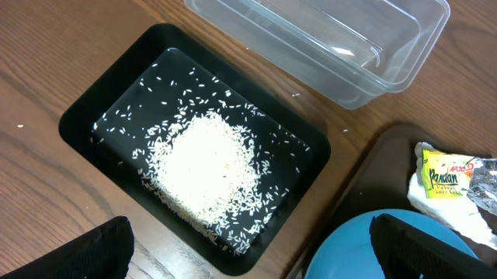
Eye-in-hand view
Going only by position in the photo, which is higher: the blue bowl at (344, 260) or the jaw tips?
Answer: the jaw tips
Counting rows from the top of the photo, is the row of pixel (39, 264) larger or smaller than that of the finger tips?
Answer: larger
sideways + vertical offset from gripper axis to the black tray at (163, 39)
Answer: 11.5 cm left and 4.6 cm up
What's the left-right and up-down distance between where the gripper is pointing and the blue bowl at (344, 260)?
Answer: 11.0 cm right and 18.3 cm down
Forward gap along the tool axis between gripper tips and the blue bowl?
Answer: approx. 13.1 cm
